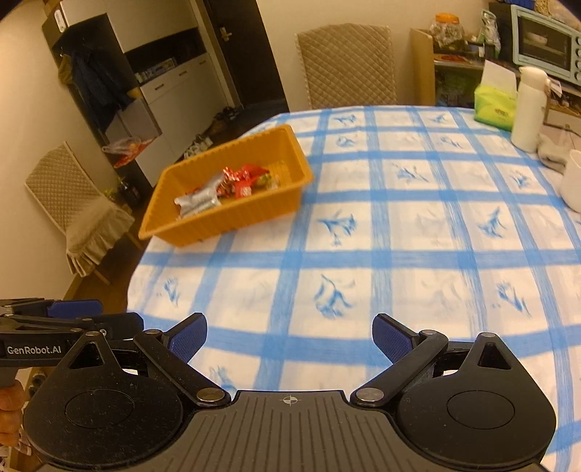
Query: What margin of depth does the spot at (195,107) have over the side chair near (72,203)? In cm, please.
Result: 94 centimetres
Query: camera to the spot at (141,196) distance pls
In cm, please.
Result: 210 centimetres
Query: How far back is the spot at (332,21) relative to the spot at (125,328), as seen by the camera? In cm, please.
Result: 79 centimetres
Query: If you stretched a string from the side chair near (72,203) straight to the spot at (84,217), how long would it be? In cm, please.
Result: 19 centimetres
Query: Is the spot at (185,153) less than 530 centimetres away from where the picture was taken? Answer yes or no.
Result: yes
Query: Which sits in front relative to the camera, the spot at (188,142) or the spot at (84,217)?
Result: the spot at (84,217)
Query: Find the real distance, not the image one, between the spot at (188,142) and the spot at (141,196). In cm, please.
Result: 71 centimetres
